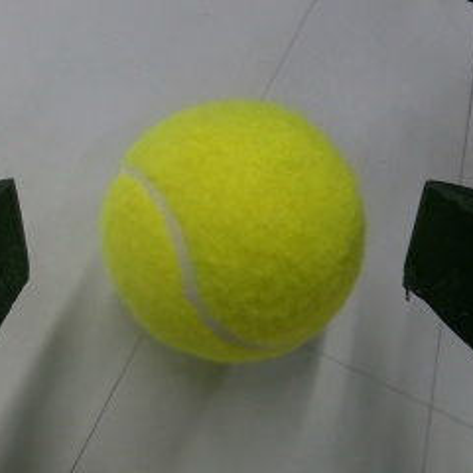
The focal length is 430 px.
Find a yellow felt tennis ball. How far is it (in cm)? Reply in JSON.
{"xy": [233, 225], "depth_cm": 8.2}
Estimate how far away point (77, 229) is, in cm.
14.4
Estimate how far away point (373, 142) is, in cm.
18.9
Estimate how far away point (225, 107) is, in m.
0.098
